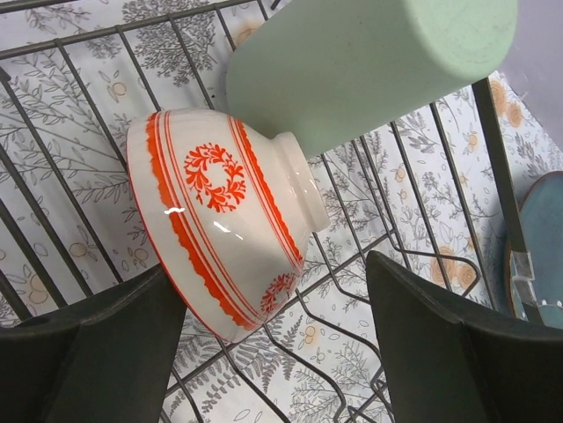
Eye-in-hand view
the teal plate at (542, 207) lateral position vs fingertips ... right 12.2 in
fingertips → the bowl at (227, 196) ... 1.7 in
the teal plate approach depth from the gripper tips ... 7.4 in
